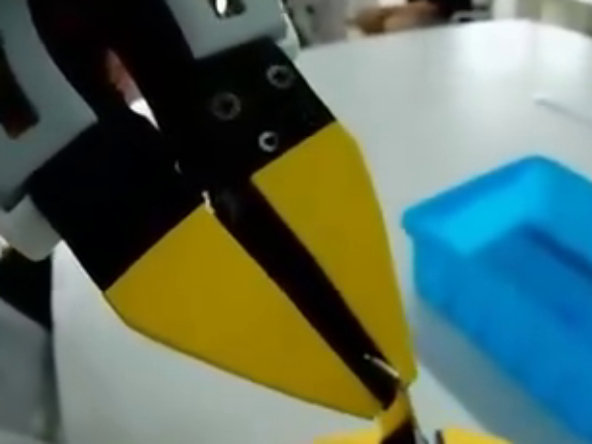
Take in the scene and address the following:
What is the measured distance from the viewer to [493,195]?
0.765ft

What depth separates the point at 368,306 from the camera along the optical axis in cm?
7.0

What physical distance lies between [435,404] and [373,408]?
129 millimetres

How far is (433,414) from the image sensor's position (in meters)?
0.17

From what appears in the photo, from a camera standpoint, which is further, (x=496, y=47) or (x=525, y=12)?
(x=525, y=12)

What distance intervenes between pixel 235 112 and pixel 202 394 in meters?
0.18

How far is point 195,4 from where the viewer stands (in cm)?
7.3

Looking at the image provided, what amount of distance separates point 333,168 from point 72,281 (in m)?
0.31

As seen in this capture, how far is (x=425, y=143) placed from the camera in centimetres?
38.6

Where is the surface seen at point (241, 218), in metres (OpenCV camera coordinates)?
(-0.010, -0.001, 0.075)

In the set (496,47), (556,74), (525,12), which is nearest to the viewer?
(556,74)

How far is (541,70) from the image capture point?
0.55 meters

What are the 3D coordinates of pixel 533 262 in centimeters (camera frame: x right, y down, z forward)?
(15.2, 2.7, 23.1)

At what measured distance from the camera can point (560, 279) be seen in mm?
215

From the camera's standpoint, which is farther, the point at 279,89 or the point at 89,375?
the point at 89,375

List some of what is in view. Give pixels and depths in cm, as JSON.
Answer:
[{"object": "blue container", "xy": [579, 296], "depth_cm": 20.1}]

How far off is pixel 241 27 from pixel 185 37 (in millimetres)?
12

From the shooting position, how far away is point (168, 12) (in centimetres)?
7.2
